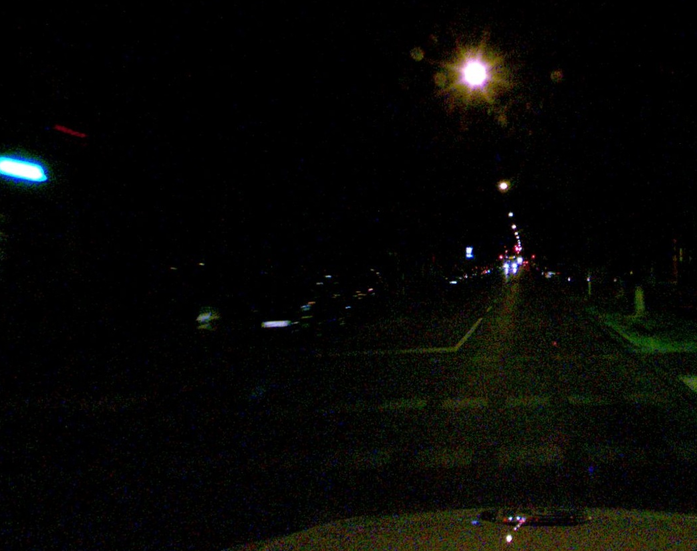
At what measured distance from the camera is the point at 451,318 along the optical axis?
64.9 ft

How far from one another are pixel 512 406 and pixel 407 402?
1223 millimetres

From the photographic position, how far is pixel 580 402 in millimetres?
6675

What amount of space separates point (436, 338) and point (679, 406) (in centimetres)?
817

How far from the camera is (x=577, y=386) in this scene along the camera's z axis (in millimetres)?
7639

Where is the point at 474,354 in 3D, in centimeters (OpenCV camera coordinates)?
(215, 138, 1122)

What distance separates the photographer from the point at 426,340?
1400 centimetres

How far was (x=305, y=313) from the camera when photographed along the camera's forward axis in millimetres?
15289

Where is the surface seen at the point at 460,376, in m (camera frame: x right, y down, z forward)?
(1.54, 1.41, 9.12)

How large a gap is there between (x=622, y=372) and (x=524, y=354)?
251 cm

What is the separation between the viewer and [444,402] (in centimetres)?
736

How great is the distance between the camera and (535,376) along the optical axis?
8570mm

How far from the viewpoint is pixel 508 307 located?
24110mm

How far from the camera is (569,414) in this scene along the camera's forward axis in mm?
6227

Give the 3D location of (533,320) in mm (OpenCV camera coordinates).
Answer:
(5123, 1282, 17806)

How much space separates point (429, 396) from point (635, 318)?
31.8ft
